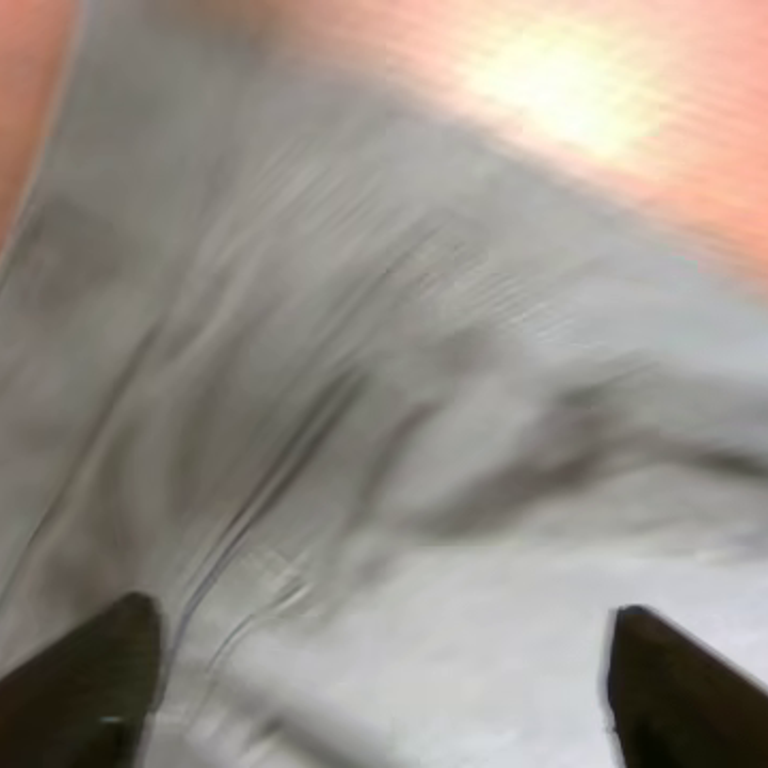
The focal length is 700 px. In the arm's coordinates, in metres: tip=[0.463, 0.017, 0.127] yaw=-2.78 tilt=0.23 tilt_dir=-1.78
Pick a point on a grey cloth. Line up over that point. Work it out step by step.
Grey cloth: at (350, 395)
Spot straight below the gripper: (334, 383)
Gap right in the picture ≈ 0.005 m
Gap up in the picture ≈ -0.005 m
Picture right, in the arm's axes = (cos(yaw), sin(yaw)) = (cos(-2.78), sin(-2.78)) = (-0.935, -0.354)
Picture up, in the arm's axes = (-sin(yaw), cos(yaw)) = (0.354, -0.935)
Move = gap right × picture right + gap up × picture up = 0.005 × (-0.935, -0.354) + (-0.005) × (0.354, -0.935) = (-0.006, 0.003) m
Target = tip + move = (0.463, 0.017) + (-0.006, 0.003) = (0.457, 0.020) m
Distance to move = √((-0.006)² + 0.003²) = 0.007 m
Lined up already (within 0.02 m)? 0.007 < 0.02, so yes
